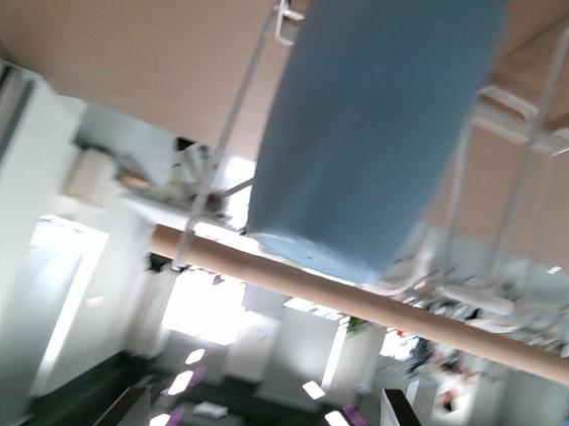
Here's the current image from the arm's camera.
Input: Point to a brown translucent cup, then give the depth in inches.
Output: I can't tell, because I don't see any brown translucent cup.
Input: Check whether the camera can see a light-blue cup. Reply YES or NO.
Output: YES
